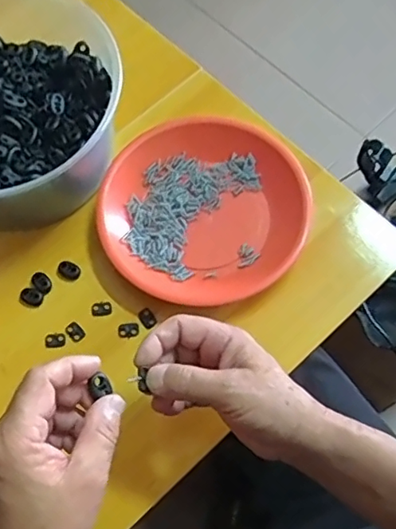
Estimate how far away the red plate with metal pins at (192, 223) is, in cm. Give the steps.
Opposite edges: (96, 212), (312, 212)
Real size ≈ 20.4 cm
Apparent size = 312 - 96 = 216 px
Focal length ≈ 560 px
Distance = focal length × real size / apparent size = 560 × 20.4 / 216 = 52.9 cm
